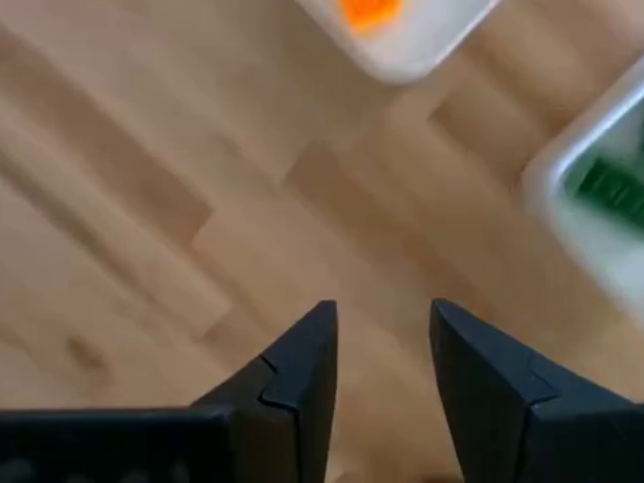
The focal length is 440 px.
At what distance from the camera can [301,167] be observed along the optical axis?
0.291 meters

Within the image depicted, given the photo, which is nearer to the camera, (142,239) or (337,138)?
(337,138)

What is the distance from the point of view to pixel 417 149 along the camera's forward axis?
279 mm

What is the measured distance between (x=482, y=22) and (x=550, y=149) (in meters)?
0.090

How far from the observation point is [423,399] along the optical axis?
1.002 ft

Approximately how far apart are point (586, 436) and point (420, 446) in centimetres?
29.8

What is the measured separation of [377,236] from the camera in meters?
0.292

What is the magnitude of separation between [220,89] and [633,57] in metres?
0.259

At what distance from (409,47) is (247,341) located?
0.741ft

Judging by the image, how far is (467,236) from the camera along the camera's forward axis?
0.931 ft

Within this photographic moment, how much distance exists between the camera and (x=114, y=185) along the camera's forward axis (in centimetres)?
30.9

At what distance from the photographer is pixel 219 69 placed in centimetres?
28.7

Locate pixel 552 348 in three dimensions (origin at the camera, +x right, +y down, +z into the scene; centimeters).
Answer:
(15.7, 7.3, 28.8)

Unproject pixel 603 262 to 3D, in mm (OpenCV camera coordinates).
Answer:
(185, 14, 275)

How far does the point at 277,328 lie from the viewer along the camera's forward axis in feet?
1.020

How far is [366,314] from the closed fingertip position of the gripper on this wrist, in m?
0.196

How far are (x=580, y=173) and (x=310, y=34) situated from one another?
0.612ft

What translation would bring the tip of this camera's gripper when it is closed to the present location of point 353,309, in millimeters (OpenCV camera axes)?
(5, 28, 193)

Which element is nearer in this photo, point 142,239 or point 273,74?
point 273,74

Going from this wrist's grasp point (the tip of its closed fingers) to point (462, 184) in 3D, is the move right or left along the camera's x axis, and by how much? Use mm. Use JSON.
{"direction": "right", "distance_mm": 74}

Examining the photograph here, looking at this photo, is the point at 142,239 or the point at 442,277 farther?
the point at 142,239

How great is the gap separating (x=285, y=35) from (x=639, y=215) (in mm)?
244

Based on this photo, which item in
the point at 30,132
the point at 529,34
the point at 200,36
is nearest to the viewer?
the point at 529,34

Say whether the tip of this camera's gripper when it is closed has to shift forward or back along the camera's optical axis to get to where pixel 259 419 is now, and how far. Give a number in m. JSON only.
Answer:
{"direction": "back", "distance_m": 0.063}

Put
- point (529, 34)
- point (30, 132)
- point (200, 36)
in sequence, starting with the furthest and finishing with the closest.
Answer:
point (30, 132), point (200, 36), point (529, 34)

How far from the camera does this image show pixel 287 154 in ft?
0.953

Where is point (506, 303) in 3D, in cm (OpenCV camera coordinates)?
(12.5, 4.2, 28.7)
